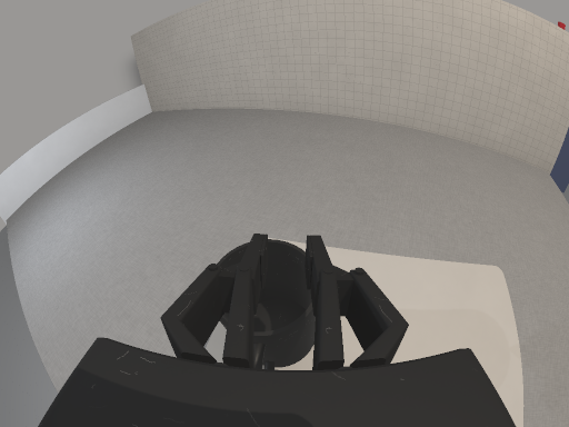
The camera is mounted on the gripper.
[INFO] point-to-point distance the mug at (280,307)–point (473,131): 69.4 cm.
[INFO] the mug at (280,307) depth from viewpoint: 25.4 cm.
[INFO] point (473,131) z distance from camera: 51.3 cm.
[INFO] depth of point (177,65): 80.9 cm.
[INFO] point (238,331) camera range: 7.1 cm.
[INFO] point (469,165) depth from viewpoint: 45.2 cm.
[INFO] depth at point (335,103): 67.7 cm.
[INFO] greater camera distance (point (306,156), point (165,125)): Point (165,125).
